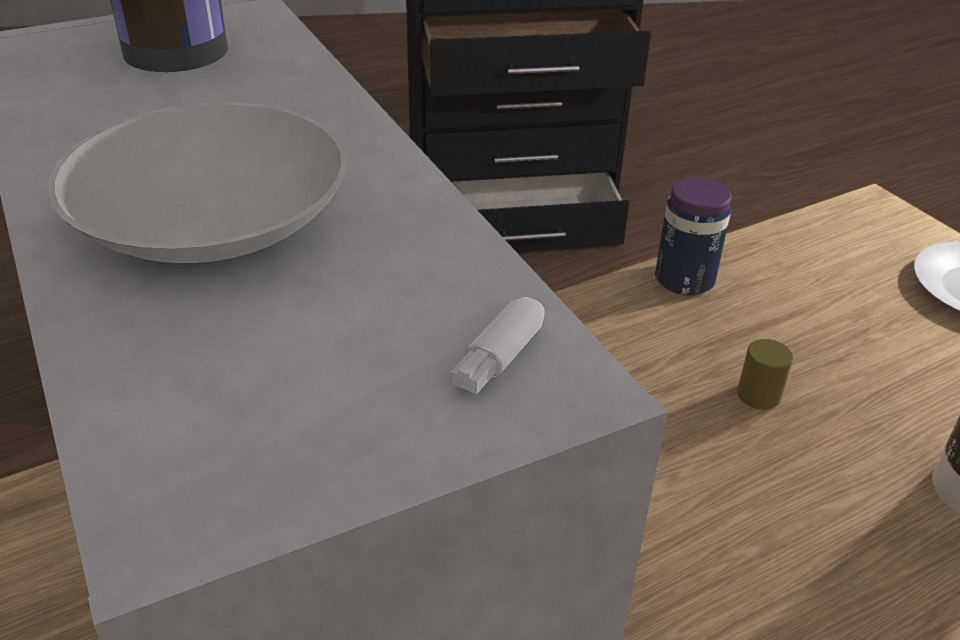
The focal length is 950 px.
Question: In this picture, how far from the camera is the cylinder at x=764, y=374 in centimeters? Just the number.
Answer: 99.2

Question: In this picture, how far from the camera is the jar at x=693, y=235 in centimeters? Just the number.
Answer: 111.9

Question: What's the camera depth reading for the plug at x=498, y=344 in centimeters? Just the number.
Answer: 37.5

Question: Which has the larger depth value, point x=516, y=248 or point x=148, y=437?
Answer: point x=516, y=248

